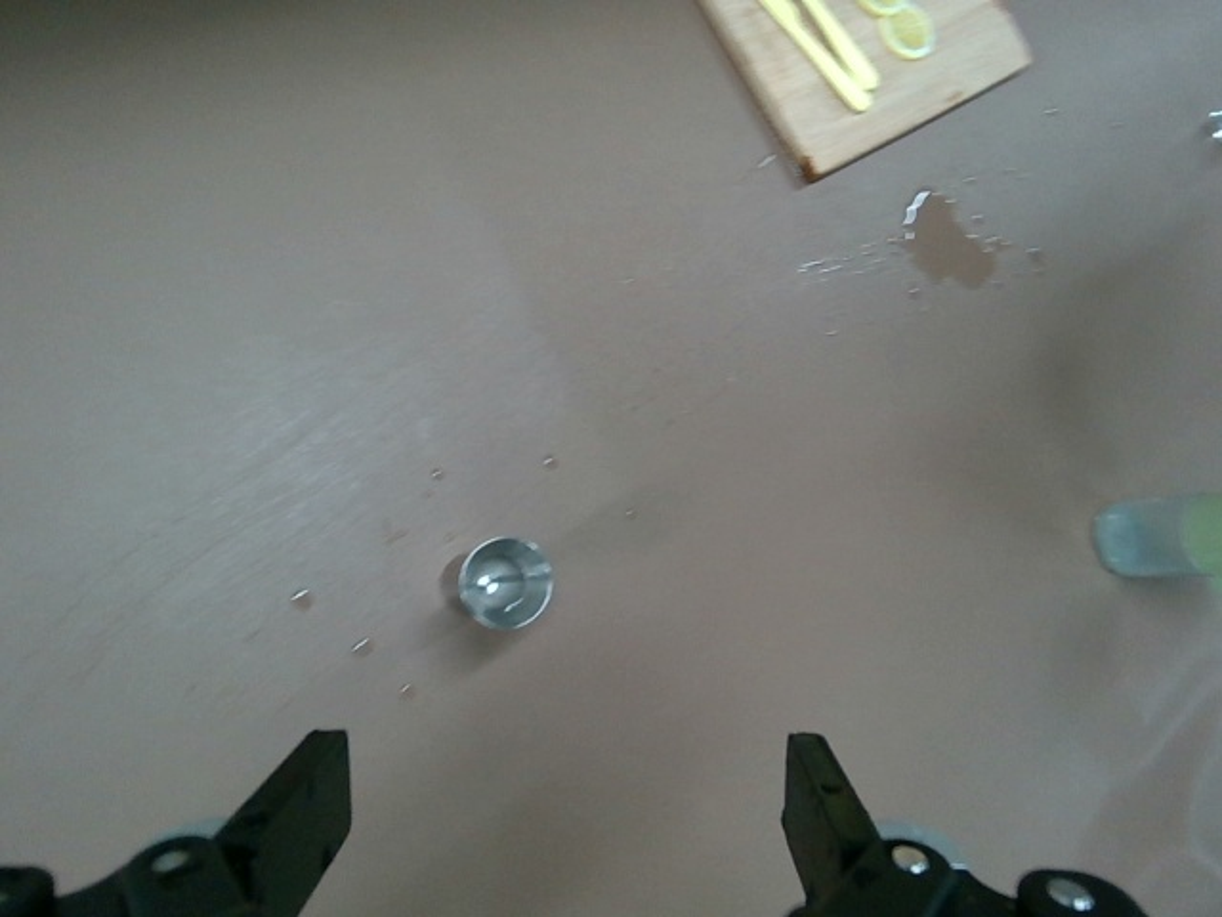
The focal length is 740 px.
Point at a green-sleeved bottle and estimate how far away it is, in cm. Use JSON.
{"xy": [1159, 539], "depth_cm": 65.2}
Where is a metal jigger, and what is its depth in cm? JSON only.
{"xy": [508, 583], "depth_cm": 49.6}
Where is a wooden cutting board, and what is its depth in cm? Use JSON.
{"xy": [953, 67], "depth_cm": 70.1}
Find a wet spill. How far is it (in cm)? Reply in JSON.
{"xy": [948, 239], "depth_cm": 69.0}
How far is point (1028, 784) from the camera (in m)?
0.63
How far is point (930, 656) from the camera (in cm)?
61.6
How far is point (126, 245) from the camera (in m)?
0.45
